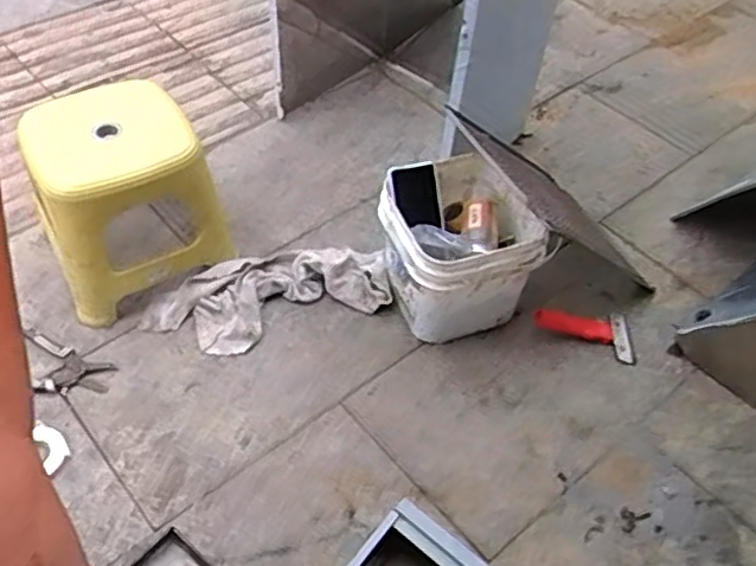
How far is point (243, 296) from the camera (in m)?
1.149
